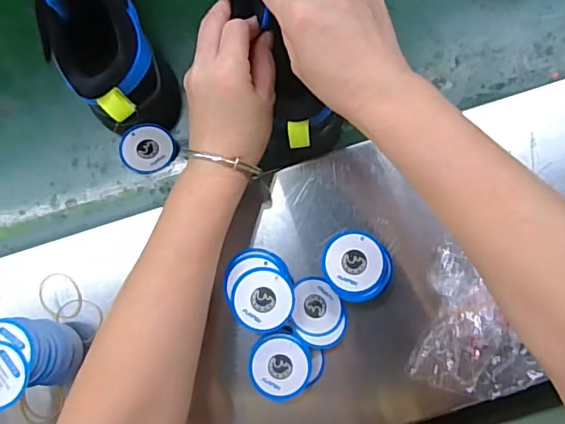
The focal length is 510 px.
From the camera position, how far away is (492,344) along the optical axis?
1.373 ft

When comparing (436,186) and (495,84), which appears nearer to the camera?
(436,186)

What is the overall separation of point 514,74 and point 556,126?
0.216 feet

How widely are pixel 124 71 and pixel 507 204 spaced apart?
0.30m

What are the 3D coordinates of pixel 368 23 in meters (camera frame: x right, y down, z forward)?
(0.055, -0.121, 0.327)

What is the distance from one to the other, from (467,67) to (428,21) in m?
0.06

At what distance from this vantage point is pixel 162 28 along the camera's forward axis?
0.49 metres

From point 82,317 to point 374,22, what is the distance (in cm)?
33.6

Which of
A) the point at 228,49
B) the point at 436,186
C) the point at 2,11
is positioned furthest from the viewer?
the point at 2,11

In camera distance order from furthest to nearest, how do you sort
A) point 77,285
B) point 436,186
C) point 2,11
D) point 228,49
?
1. point 2,11
2. point 77,285
3. point 228,49
4. point 436,186

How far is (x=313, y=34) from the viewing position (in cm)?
32.3

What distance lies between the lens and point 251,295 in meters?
0.40

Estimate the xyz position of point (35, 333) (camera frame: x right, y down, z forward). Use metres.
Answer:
(-0.186, 0.091, 0.384)

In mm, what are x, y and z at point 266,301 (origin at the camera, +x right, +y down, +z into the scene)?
(-12, 70, 397)

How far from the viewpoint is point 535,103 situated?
1.498 ft

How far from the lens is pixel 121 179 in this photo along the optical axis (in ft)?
1.58

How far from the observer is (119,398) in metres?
0.33

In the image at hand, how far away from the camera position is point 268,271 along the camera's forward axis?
1.312ft

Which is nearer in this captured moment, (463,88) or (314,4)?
(314,4)

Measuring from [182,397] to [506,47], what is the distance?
16.42 inches

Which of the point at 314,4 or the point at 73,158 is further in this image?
the point at 73,158

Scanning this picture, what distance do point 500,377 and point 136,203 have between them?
13.85 inches

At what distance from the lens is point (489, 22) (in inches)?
18.98
